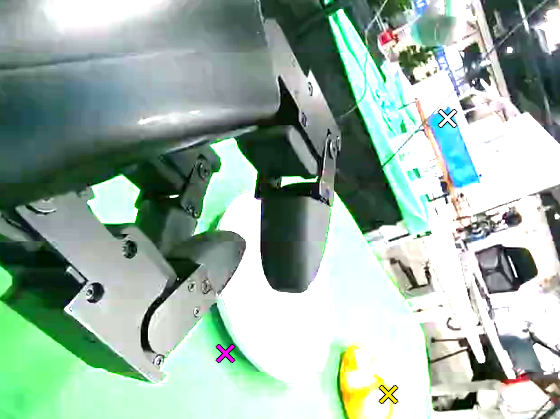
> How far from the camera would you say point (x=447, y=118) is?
109.6 cm.
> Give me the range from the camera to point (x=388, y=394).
44.3 cm.
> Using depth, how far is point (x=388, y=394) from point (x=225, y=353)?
25.6 cm.
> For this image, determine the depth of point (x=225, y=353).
30.3 cm.
